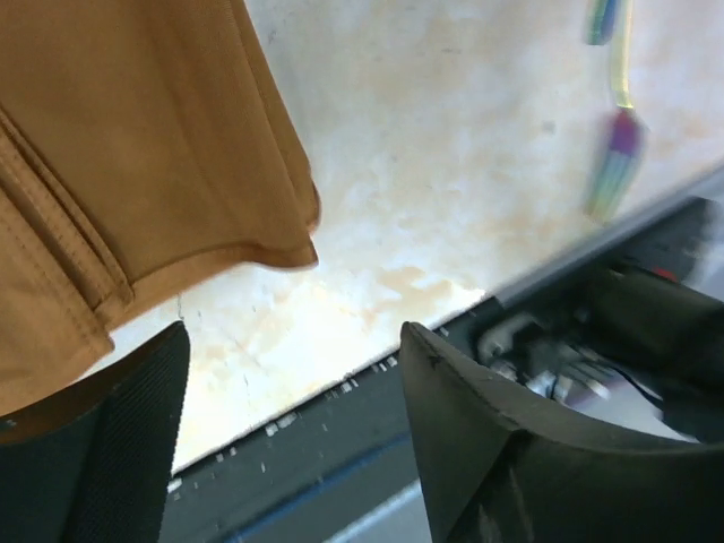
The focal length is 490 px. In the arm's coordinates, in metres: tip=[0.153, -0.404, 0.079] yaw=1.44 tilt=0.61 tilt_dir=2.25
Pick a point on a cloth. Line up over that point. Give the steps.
Cloth: at (59, 166)
Going straight down, the gripper lands at: (232, 262)
Offset right in the picture ≈ -0.056 m
Offset up in the picture ≈ 0.044 m
Picture right, in the arm's axes = (cos(yaw), sin(yaw)) = (cos(1.44), sin(1.44)) = (0.130, 0.991)
Picture up, in the arm's axes = (-sin(yaw), cos(yaw)) = (-0.991, 0.130)
Move = offset right × picture right + offset up × picture up = -0.056 × (0.130, 0.991) + 0.044 × (-0.991, 0.130) = (-0.051, -0.050) m
New position = tip + move = (0.153, -0.404) + (-0.051, -0.050) = (0.102, -0.454) m
Length of the move = √((-0.051)² + (-0.050)²) = 0.071 m
Lined up to begin with (within 0.02 m)? 0.071 ≥ 0.02, so no
